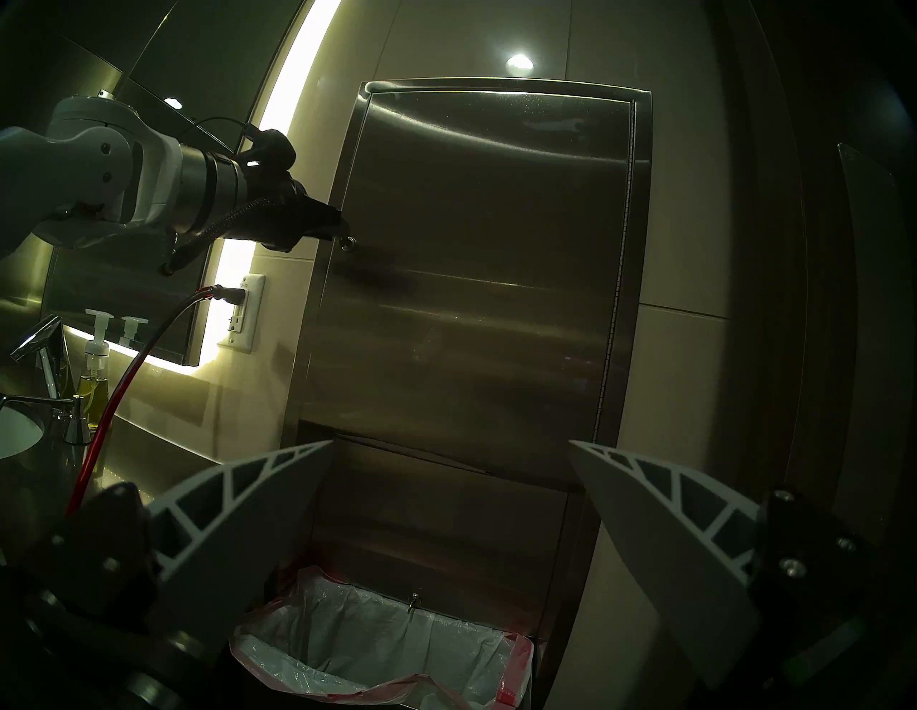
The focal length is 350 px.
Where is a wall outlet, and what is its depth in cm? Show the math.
Position in the image: (243, 321)
Opposite edges: (234, 349), (254, 274)
Size in the image = sqrt((254 - 234)**2 + (349 - 274)**2) = 78 px
Physical size ~ 11.9 cm
Depth = focal length * physical size / size in the image = 350 * 11.9 / 78 = 53.4 cm
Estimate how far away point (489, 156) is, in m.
0.448
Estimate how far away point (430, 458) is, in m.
0.445
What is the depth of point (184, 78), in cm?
52.5
